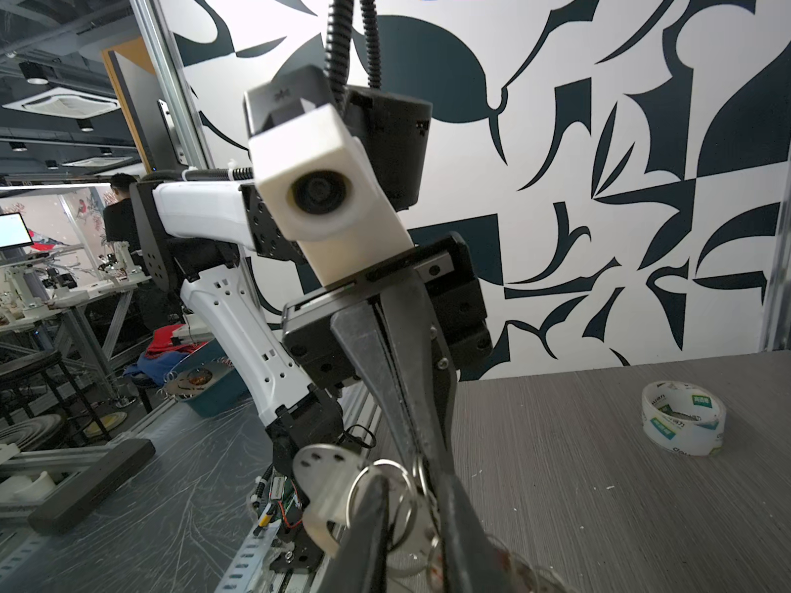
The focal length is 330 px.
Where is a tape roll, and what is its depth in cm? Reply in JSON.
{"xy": [699, 425], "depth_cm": 40.6}
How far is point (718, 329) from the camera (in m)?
0.63
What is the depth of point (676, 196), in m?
0.57
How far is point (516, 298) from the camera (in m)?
0.68
